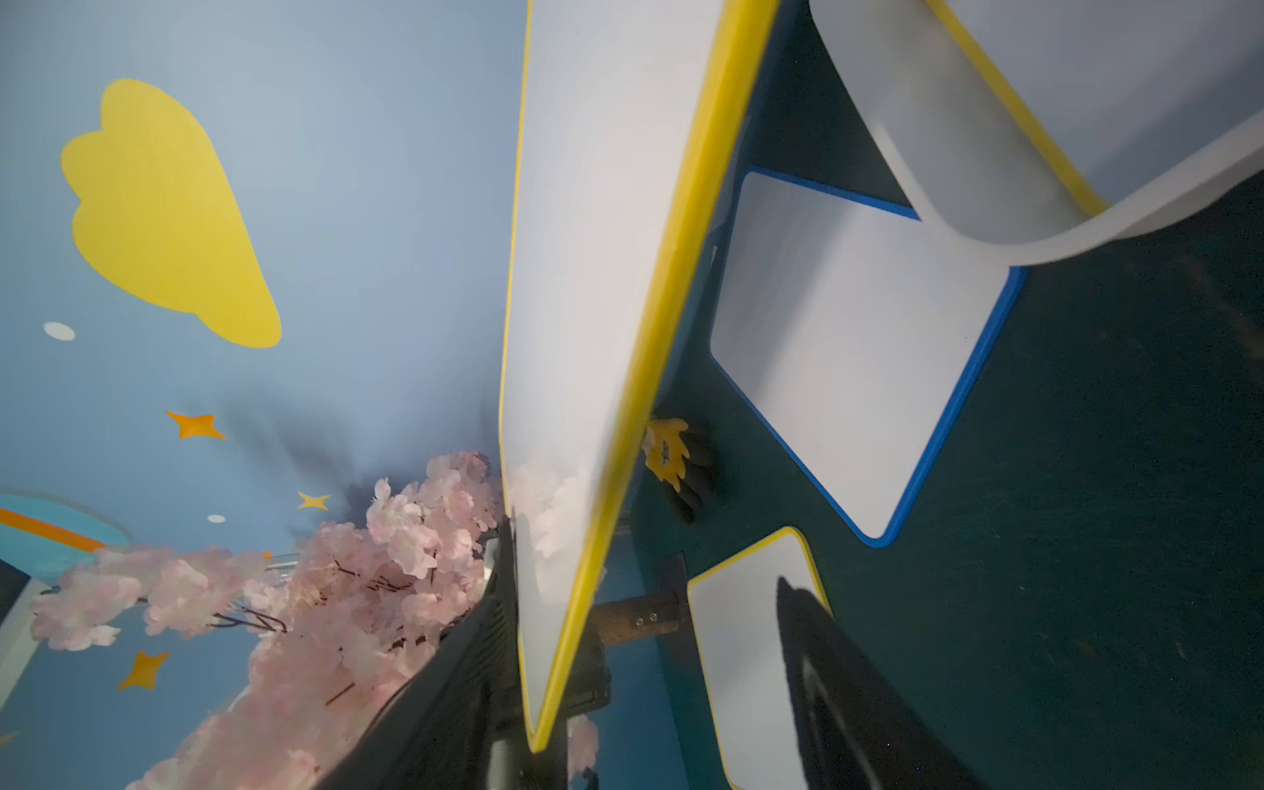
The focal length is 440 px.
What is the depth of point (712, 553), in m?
0.546
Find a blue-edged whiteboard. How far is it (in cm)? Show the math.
Position in the image: (858, 316)
Edge pixels: (779, 438), (896, 206)
Size in the image = √((896 - 779)² + (438 - 206)²) = 260 px
Real size ≈ 20.0 cm
Depth = focal length · real size / size in the image = 440 · 20.0 / 260 = 33.8 cm
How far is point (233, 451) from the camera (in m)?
0.583
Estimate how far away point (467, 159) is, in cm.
42.3
